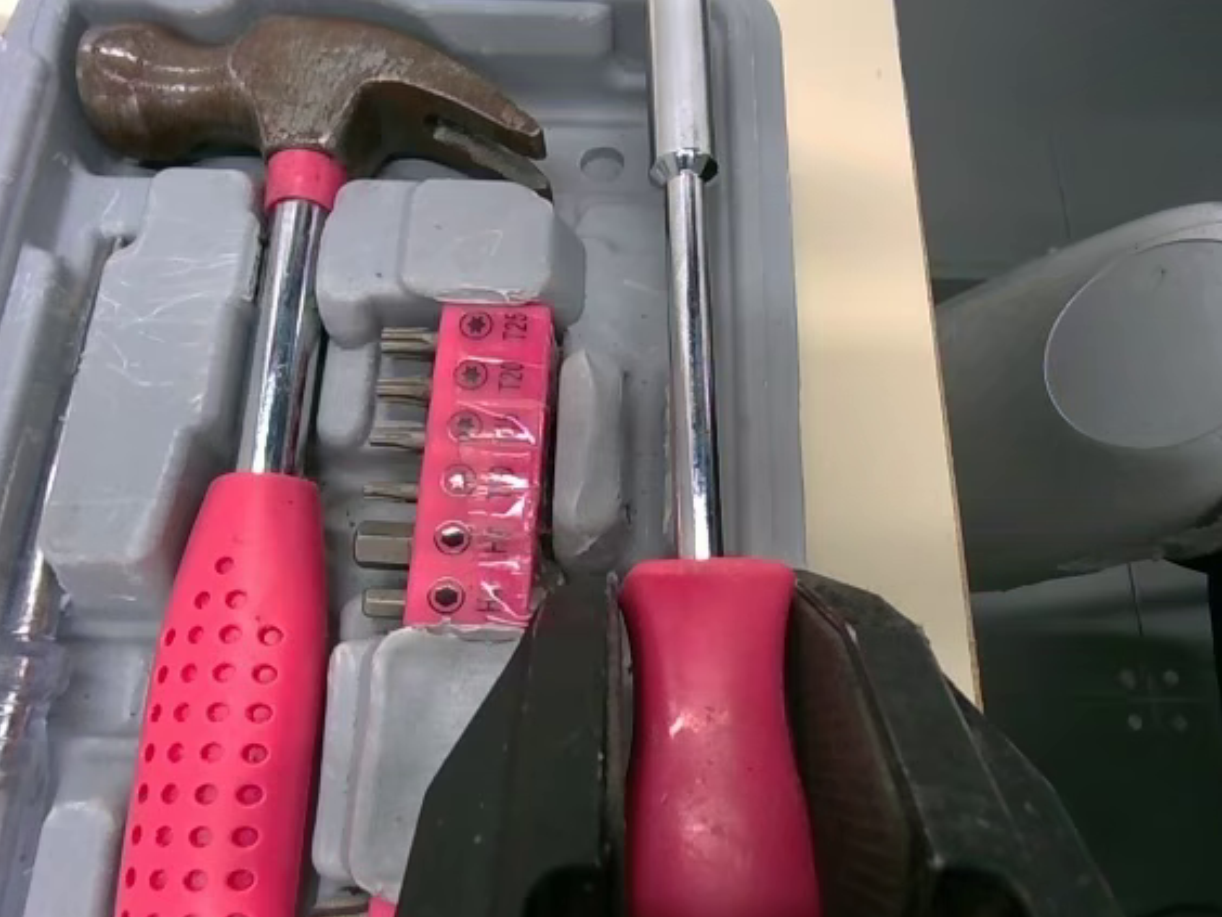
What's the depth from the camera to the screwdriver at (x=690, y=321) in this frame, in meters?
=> Maybe 0.111 m.
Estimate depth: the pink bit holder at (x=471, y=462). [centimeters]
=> It's 11.2 cm away.
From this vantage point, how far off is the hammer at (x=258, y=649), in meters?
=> I'd say 0.103 m.
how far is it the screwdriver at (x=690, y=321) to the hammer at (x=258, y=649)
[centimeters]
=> Around 6.8 cm, point to point.
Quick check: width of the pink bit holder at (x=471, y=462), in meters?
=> Probably around 0.016 m.
